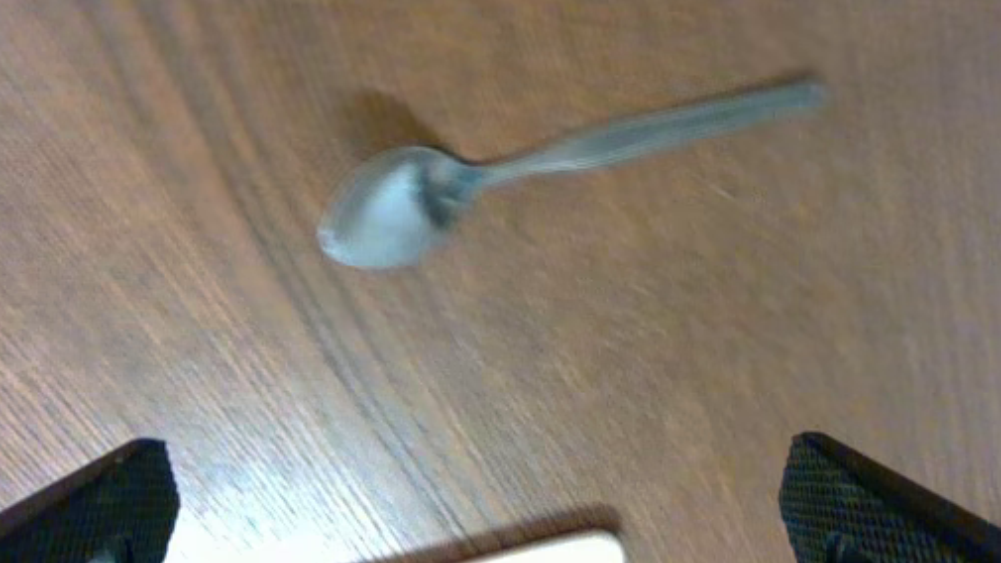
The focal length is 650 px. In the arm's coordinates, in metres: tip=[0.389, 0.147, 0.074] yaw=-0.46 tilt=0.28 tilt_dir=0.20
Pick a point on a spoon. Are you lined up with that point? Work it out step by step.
Spoon: pixel (413, 189)
Going straight down, the gripper lands at: (412, 281)
Error right in the image ≈ 0.000 m
Error up in the image ≈ 0.025 m
Image right, in the arm's axes = (cos(yaw), sin(yaw)) = (cos(-0.46), sin(-0.46)) = (0.896, -0.444)
Image up, in the arm's axes = (-sin(yaw), cos(yaw)) = (0.444, 0.896)
Move = error right * image right + error up * image up = 0.000 * (0.896, -0.444) + 0.025 * (0.444, 0.896) = (0.011, 0.022) m
Target = tip + move = (0.389, 0.147) + (0.011, 0.022) = (0.400, 0.169) m
Distance to move = sqrt(0.011^2 + 0.022^2) = 0.025 m
Lined up (within 0.02 m)? 0.025 >= 0.02, so no
